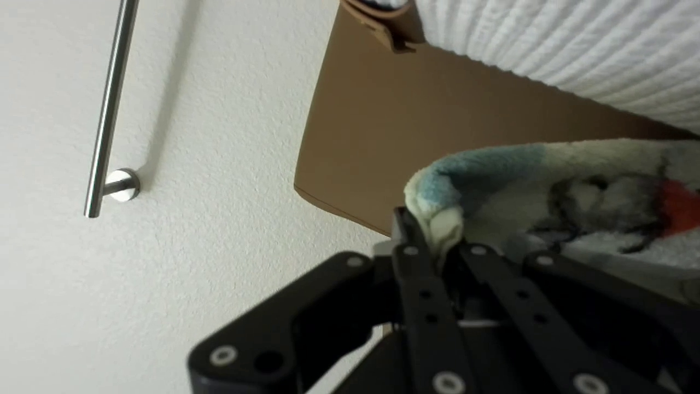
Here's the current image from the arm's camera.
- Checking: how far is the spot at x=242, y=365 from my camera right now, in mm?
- 83 millimetres
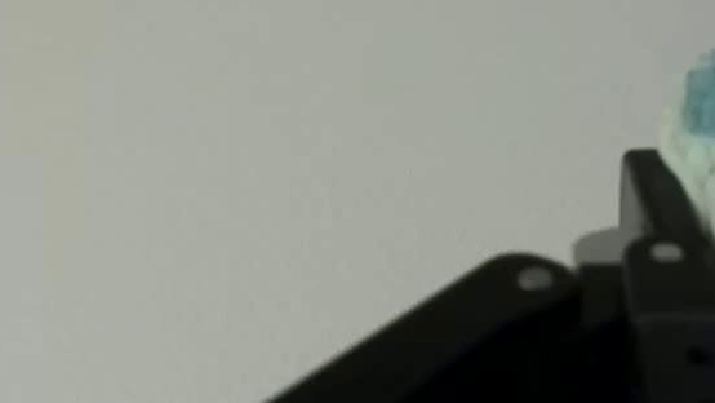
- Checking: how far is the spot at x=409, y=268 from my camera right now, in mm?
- 682 millimetres
